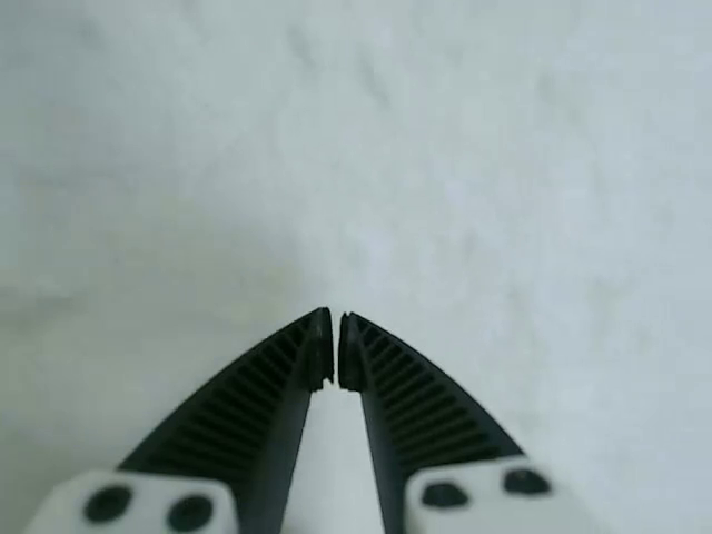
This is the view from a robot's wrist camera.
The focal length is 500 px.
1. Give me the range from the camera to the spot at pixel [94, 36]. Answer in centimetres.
14.9 centimetres
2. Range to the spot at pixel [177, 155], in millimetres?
159 millimetres
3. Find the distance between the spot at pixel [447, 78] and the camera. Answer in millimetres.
165 millimetres
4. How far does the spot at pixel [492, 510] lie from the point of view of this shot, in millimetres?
74 millimetres
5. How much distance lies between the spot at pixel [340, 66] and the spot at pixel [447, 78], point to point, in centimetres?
3.5 centimetres
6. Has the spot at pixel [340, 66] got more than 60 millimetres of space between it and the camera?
yes
